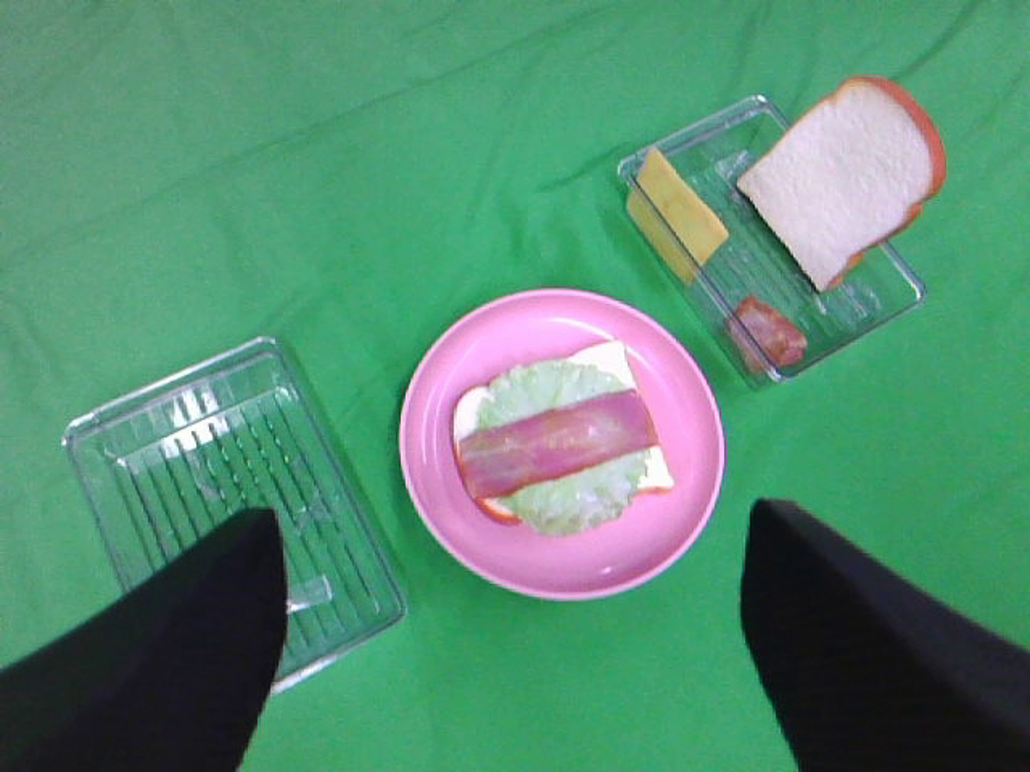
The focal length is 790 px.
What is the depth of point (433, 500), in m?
0.503
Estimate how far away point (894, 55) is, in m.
0.688
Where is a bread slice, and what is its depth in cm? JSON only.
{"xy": [848, 176], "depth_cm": 54.6}
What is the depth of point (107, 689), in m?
0.072
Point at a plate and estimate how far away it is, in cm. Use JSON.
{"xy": [535, 325], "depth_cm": 55.3}
